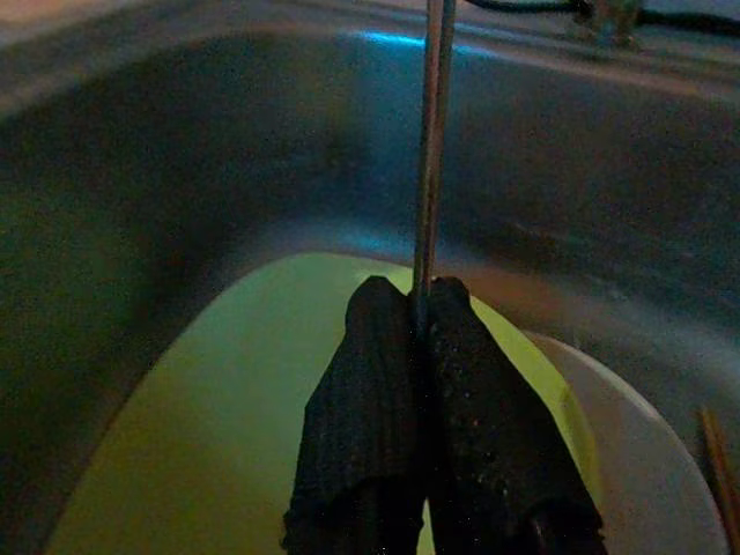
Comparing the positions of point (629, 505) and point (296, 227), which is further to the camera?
point (296, 227)

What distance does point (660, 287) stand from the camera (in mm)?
321

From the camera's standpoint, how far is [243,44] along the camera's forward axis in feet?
0.867

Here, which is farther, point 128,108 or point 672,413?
point 672,413

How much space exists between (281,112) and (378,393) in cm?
26.3

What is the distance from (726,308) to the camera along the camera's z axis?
307 mm

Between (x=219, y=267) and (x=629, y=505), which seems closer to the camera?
(x=629, y=505)

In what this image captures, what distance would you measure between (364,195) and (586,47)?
0.168 m

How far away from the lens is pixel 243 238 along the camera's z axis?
0.312 metres

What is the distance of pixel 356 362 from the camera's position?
0.227ft

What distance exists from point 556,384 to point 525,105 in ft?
0.579

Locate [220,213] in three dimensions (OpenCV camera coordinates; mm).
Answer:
(-96, -37, 293)

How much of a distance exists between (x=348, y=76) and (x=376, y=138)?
4.3cm

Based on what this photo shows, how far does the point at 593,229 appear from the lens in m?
0.314

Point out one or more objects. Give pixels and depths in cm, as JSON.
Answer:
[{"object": "white dish", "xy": [649, 487], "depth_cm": 21.1}]

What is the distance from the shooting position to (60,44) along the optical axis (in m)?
0.211

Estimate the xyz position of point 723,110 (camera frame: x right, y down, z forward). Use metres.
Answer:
(0.195, -0.089, 0.253)

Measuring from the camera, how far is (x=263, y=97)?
0.281 meters
